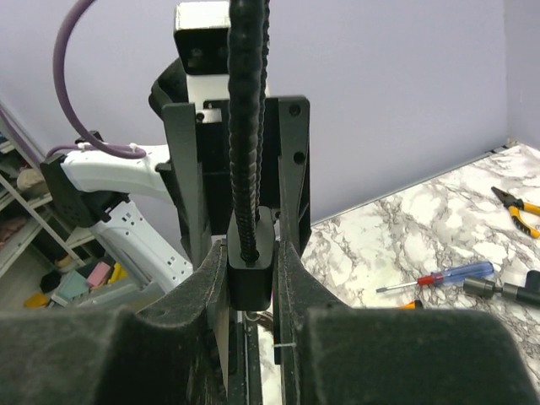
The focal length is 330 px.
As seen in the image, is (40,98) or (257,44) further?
(40,98)

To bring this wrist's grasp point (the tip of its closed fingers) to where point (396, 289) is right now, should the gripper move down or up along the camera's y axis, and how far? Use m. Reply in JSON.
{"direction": "down", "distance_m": 0.135}

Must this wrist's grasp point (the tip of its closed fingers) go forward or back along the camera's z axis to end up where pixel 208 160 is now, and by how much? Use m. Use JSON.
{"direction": "forward", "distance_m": 0.085}

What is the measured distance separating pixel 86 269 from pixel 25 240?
453 millimetres

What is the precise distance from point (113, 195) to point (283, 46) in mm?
444

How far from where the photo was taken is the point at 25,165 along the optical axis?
2199mm

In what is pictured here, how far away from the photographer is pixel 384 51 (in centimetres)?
70.2

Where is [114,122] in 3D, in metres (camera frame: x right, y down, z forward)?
(-0.334, -0.173, 0.692)

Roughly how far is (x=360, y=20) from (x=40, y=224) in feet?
8.738

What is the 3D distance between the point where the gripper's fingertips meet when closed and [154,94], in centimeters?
21.5

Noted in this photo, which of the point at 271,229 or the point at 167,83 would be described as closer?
the point at 271,229

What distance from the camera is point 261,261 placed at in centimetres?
12.0

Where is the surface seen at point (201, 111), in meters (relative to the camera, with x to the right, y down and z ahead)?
(-0.050, -0.065, 0.230)

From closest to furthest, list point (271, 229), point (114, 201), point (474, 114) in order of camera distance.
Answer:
point (271, 229)
point (114, 201)
point (474, 114)

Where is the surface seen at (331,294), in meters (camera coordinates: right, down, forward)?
(0.015, 0.023, 0.085)

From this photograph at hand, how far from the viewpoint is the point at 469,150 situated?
846 millimetres

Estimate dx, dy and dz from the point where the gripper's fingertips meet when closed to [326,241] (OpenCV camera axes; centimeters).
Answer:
(13.3, 6.7, 62.8)

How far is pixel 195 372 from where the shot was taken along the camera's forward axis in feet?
0.191

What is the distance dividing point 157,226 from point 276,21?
568 millimetres

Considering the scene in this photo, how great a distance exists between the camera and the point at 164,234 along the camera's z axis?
0.888 metres

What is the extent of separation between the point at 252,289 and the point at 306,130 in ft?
0.418

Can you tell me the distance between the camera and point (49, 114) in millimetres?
668

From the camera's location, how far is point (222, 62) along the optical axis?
0.226 m

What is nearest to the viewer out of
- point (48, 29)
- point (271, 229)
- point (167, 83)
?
point (271, 229)

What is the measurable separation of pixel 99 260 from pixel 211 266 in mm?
2840

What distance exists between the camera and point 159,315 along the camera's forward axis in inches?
2.82
